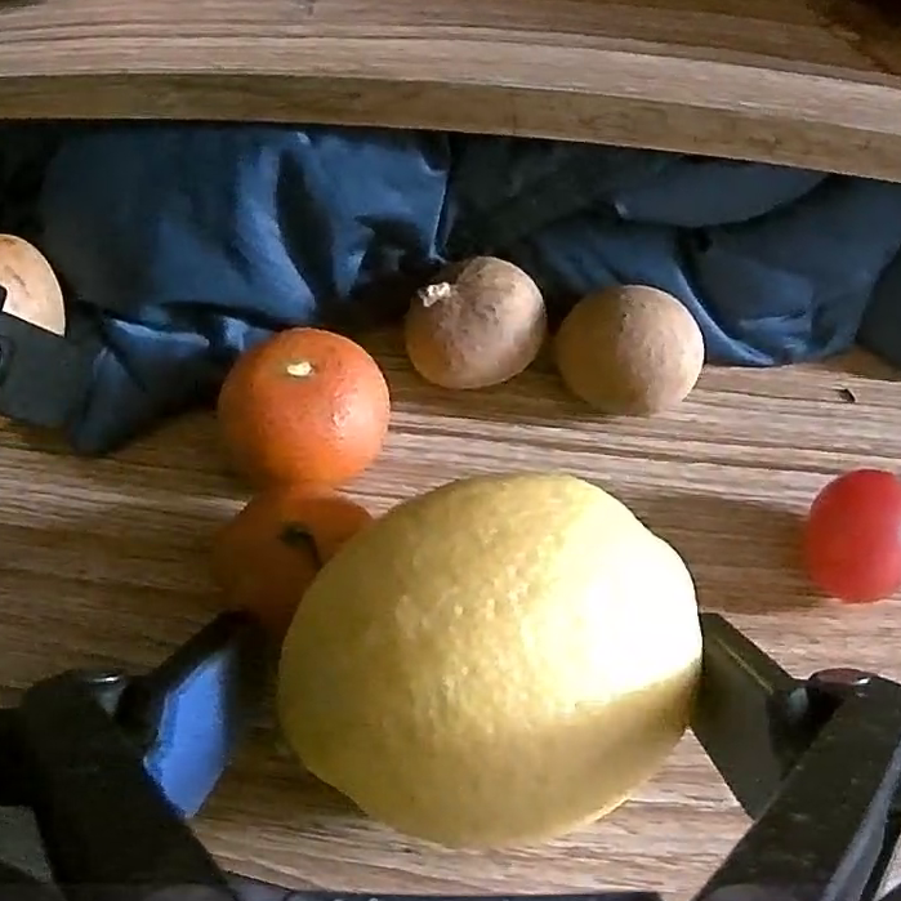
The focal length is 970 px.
If the arm is centered on the yellow lemon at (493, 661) and needs to be centered on the cherry tomato at (864, 527), does it move right or left in the camera view? Answer in JSON. Answer: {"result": "right"}
From the camera's view, which side of the yellow lemon should I push, right or left, to slide it toward the cherry tomato at (864, 527)? Answer in JSON. Answer: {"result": "left"}
Would the yellow lemon need a longer hook than the cherry tomato at (864, 527) to pull it in to the camera? Answer in JSON. Answer: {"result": "no"}
To bring the camera into contact with one of the yellow lemon or the cherry tomato at (864, 527), which needs more travel? Answer in JSON. Answer: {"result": "the cherry tomato"}
